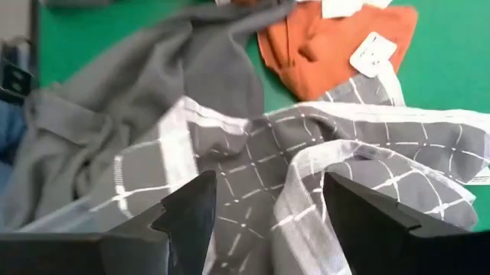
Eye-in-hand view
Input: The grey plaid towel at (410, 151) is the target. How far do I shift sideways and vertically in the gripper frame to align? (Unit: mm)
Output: 152 millimetres right / 44 millimetres down
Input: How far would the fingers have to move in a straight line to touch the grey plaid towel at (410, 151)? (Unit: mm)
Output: 208 millimetres
